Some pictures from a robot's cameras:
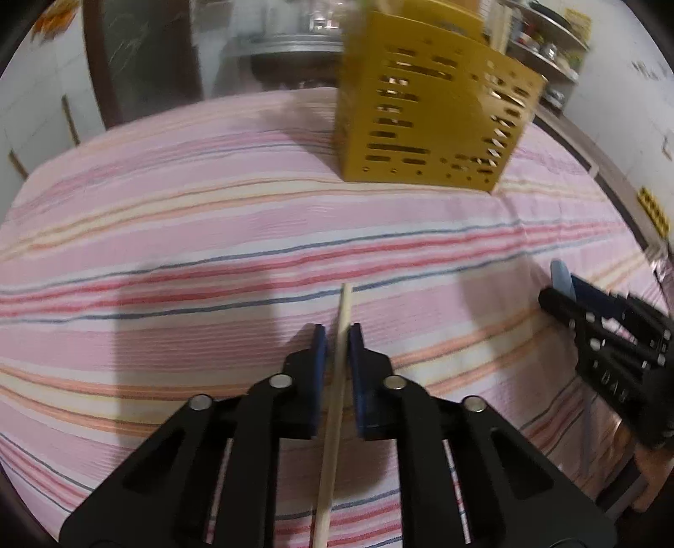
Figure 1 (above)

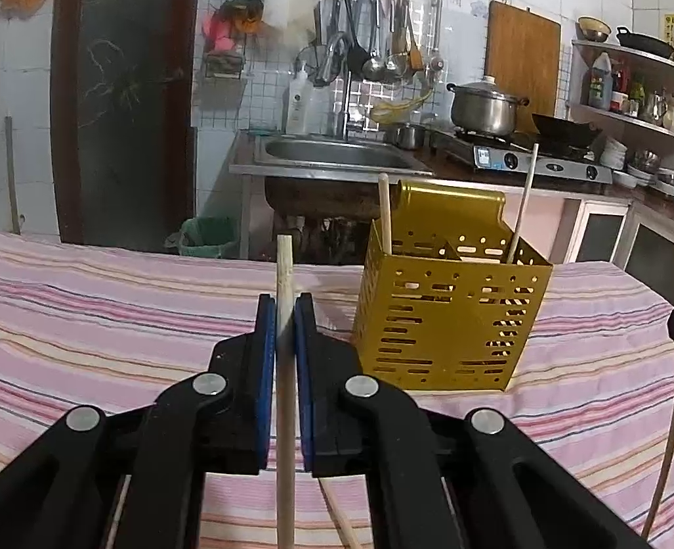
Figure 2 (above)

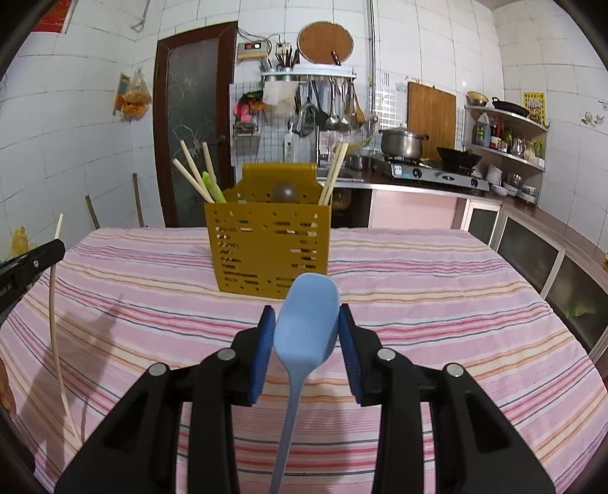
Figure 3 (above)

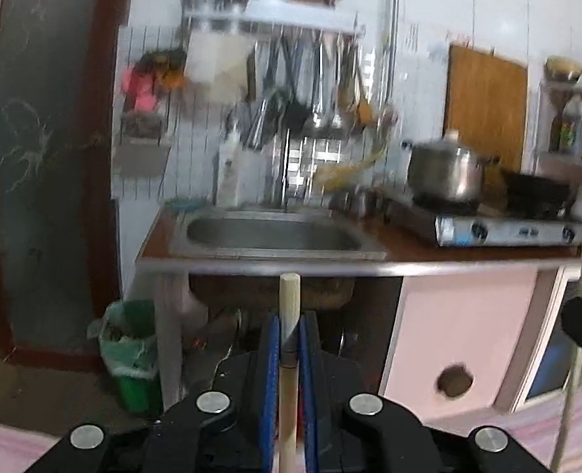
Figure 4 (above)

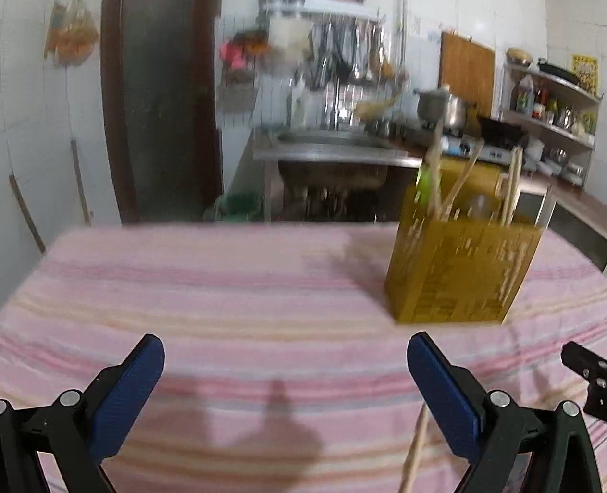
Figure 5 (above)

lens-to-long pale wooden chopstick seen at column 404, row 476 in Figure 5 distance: 158 mm
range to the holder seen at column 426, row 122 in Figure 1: 154 mm
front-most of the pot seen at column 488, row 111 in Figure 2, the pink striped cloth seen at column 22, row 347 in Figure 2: the pink striped cloth
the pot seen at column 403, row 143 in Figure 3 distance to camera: 1068 mm
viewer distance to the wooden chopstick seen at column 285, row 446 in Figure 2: 109 mm
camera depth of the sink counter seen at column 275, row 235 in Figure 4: 1060 mm
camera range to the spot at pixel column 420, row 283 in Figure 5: 272 mm
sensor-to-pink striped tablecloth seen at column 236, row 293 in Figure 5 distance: 319 mm
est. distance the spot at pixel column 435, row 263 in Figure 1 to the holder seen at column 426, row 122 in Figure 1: 99 mm
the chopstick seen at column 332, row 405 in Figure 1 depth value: 105 mm
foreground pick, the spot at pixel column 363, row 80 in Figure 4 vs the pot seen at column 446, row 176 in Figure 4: the pot seen at column 446, row 176 in Figure 4
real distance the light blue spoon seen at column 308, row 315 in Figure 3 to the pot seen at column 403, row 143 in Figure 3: 1242 mm
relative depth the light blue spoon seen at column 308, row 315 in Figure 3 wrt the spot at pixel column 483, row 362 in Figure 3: -70 mm
